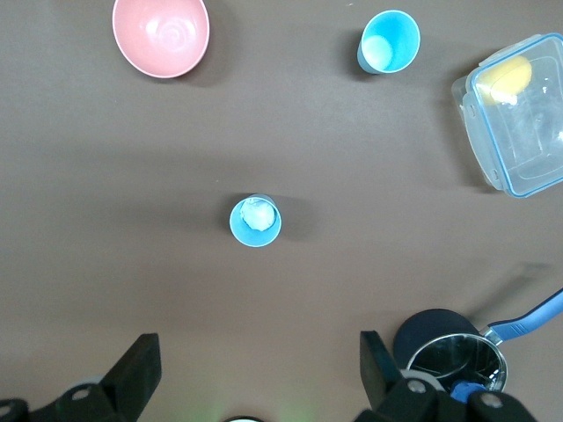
point column 398, row 41 or point column 291, row 397 farther away: point column 291, row 397
measured depth of point column 516, row 283: 24.1 inches
point column 516, row 283–point column 436, row 256 distance: 6.3 inches
depth of point column 436, row 256: 23.6 inches
point column 204, row 335 camera range: 25.5 inches
point column 341, row 305 camera range: 24.7 inches
point column 235, row 331 / point column 291, row 397 distance: 7.3 inches
point column 398, row 41 distance from point column 341, row 305: 17.6 inches
